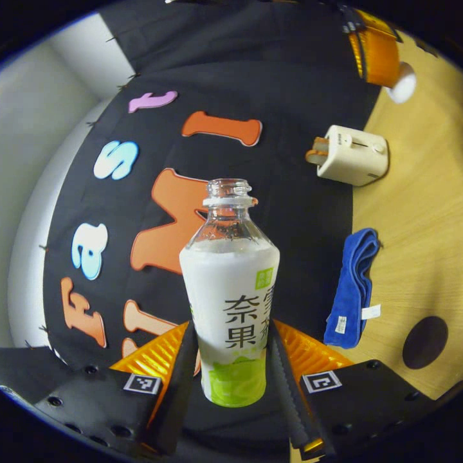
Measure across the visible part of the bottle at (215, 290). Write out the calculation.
Real span ≈ 4.7 cm
Opposite edges: (185, 287), (271, 297)
Span in the image = √((271 - 185)² + (297 - 287)²) = 87 px
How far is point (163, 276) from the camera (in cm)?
56.7
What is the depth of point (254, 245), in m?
0.10
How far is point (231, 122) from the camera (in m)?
0.61
